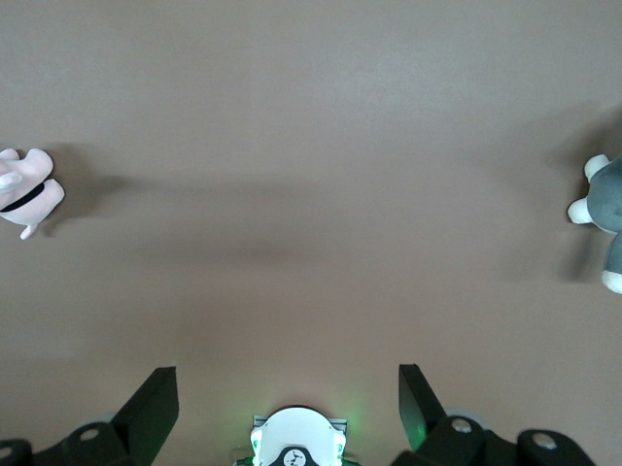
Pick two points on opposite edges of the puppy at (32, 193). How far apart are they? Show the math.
Actual size ≈ 13.9 cm
Endpoints: (32, 149), (32, 233)
Size in the image = 233 - 149 = 84 px
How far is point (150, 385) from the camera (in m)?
0.132
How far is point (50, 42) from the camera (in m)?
0.564
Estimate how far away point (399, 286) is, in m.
0.660
